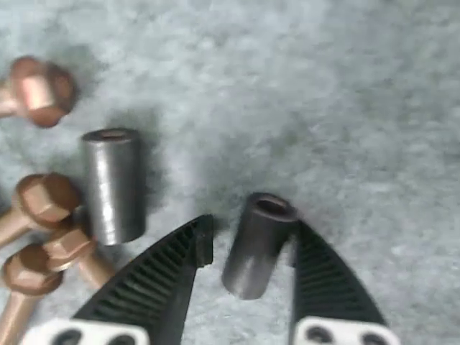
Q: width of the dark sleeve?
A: About 1.6 cm.
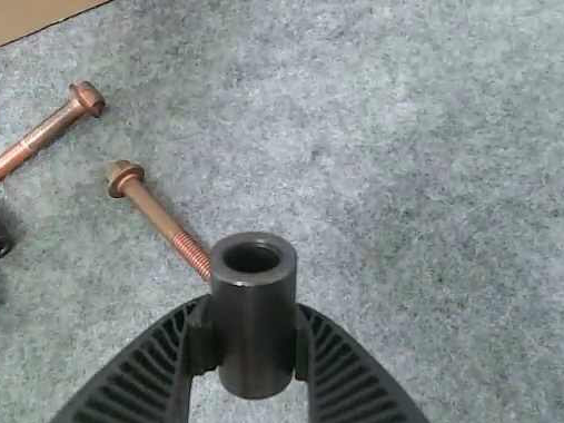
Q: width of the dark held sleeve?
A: About 2.0 cm.
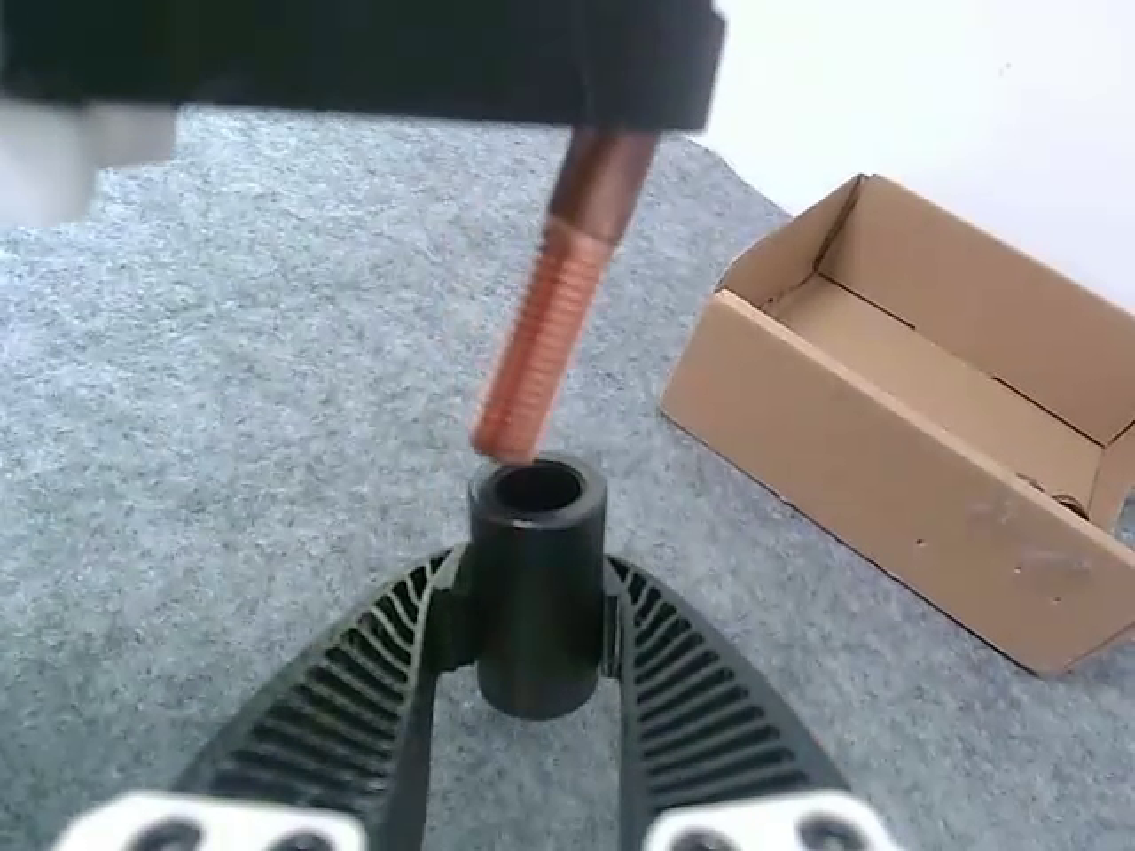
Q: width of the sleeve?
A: About 2.1 cm.
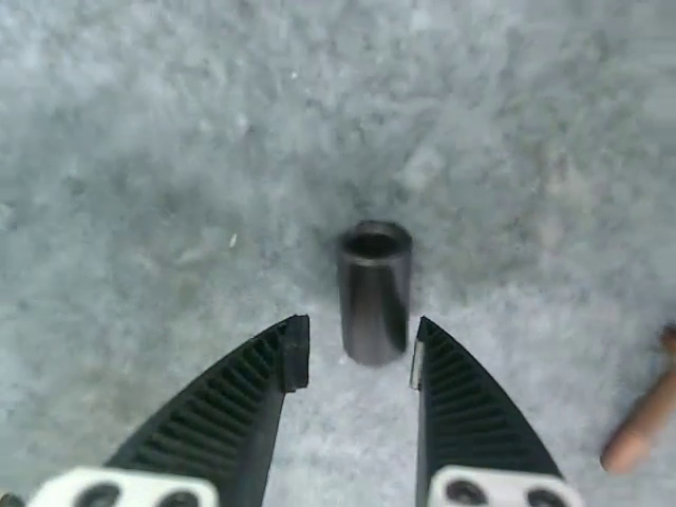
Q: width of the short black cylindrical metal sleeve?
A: About 1.7 cm.
